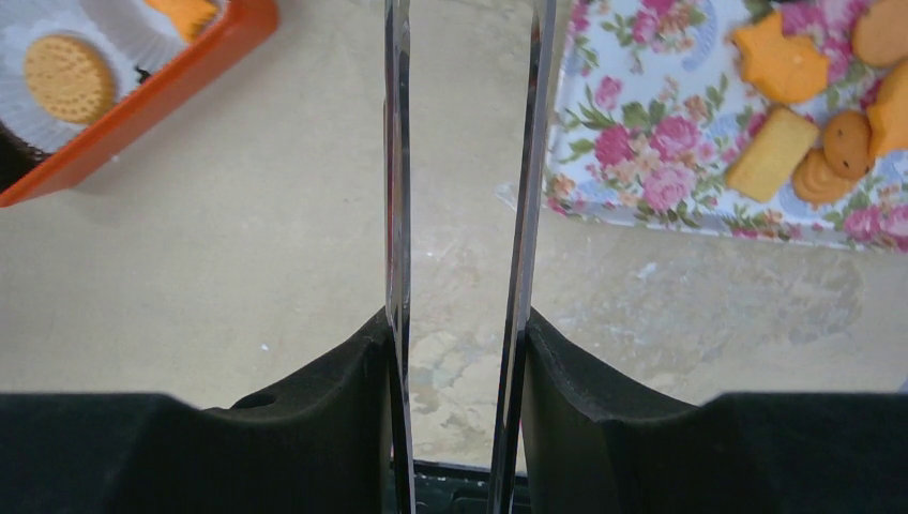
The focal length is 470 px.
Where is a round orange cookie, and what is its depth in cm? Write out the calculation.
Pixel: (821, 187)
Opposite edges: (799, 164), (839, 199)
Size in pixels = √((839 - 799)² + (199 - 164)²) = 53 px
Physical size ≈ 3.6 cm
Depth = focal length × physical size / size in pixels = 470 × 3.6 / 53 = 31.9 cm
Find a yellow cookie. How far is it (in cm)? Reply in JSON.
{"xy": [67, 72], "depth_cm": 26.9}
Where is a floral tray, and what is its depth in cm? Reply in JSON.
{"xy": [660, 112], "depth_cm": 29.5}
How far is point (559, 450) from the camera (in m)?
0.077
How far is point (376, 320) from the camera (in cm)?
12.5
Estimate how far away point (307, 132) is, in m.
0.299
